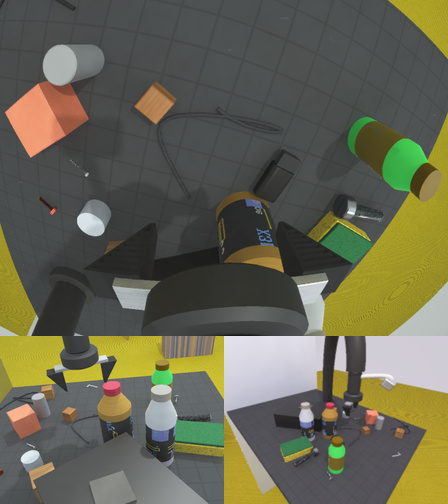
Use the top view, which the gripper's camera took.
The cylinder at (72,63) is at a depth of 13.4cm.
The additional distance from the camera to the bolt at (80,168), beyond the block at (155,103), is 4.2cm.
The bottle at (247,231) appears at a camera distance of 20.6cm.
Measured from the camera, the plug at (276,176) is 23.9cm away.
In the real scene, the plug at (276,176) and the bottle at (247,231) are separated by 6.6cm, point to point.
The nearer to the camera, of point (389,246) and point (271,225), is point (271,225).
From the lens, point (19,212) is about 25.2cm away.
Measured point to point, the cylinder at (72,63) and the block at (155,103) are 7.5cm apart.
